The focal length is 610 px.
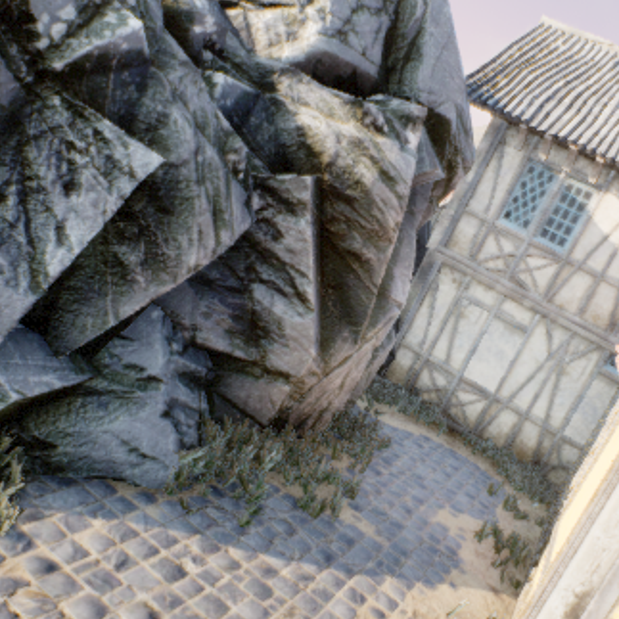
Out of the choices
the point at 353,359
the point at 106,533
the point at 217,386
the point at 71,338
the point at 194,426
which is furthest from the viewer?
the point at 353,359

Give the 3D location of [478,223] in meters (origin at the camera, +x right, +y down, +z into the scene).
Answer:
(3.36, -1.70, 11.73)

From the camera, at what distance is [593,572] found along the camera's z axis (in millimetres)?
4887

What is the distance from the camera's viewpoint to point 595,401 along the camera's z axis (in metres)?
10.6

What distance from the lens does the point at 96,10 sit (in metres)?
5.92

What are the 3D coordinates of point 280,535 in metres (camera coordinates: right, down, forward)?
(-0.24, 2.22, 6.08)

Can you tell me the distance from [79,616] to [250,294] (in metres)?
3.84

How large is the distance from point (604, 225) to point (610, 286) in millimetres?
1136

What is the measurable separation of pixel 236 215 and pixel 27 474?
2.99 m

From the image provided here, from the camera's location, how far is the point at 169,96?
21.0 feet

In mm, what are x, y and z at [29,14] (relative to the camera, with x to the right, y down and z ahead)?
(-2225, -2405, 5467)

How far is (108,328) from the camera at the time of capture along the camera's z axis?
5900 mm

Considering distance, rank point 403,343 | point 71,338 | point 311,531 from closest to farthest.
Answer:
point 71,338 < point 311,531 < point 403,343

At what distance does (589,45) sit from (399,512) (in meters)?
11.6

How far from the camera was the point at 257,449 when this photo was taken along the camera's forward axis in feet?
23.4

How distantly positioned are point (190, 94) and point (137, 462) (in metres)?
3.67

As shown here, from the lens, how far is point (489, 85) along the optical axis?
11609 mm

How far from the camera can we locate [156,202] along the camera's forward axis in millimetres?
6112

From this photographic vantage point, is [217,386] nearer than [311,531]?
No

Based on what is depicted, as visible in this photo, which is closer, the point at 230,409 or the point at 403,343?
the point at 230,409

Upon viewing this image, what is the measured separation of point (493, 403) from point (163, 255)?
768cm

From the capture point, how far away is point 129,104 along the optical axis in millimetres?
6174

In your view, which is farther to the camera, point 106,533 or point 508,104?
point 508,104
